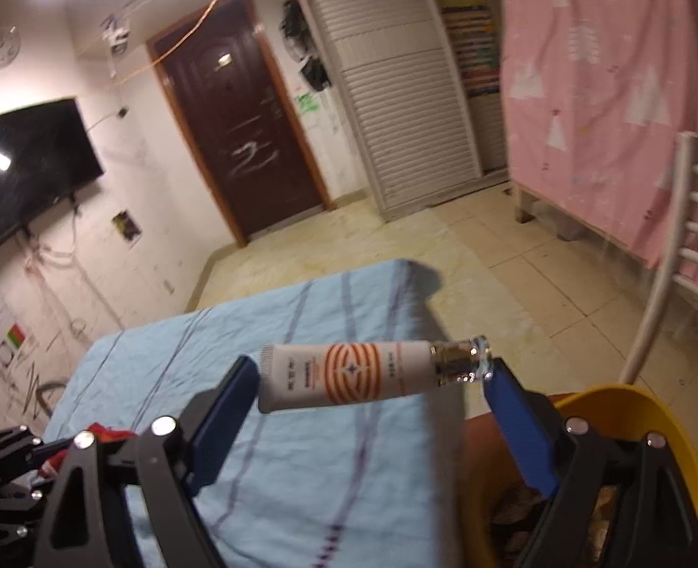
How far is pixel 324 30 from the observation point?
53.32 inches

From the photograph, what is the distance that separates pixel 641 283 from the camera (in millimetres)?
762

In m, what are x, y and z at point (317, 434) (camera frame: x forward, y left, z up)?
(0.192, 0.022, -0.099)

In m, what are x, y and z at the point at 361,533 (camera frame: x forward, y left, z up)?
(0.130, -0.004, -0.133)

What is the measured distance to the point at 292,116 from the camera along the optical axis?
7.006 feet

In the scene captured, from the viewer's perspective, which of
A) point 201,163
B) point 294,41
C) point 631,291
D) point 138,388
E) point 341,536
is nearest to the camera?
point 341,536

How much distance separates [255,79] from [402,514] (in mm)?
2594

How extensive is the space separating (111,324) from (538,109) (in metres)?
2.199

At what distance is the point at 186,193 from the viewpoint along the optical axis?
7.579 ft

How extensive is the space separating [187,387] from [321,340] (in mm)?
151

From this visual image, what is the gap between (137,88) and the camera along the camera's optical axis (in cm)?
172.7

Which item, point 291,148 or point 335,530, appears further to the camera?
point 291,148

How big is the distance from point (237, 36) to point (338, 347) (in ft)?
8.685

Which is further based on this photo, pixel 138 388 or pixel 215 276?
pixel 215 276

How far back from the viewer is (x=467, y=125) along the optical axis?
1.756 meters

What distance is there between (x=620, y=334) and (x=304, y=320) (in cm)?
115.2

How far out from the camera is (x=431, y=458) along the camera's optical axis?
0.514ft

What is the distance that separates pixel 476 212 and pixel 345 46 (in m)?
1.274

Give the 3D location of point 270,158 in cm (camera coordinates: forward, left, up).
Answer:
(233.3, 64.1, 99.5)

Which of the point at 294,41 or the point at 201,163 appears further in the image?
the point at 201,163

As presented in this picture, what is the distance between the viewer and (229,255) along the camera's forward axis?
263.1cm

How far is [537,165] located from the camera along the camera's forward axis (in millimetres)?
1167

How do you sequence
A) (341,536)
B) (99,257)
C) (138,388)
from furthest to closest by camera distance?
(99,257) → (138,388) → (341,536)
